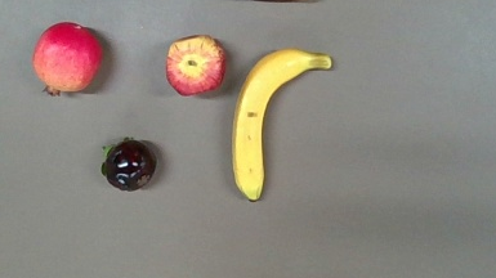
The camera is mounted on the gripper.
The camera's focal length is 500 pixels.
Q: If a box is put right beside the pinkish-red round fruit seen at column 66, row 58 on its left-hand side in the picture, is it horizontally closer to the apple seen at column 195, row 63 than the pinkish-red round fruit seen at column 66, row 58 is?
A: no
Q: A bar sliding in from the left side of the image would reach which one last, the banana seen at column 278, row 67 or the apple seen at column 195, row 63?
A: the banana
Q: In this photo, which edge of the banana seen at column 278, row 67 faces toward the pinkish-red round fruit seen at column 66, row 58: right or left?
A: left
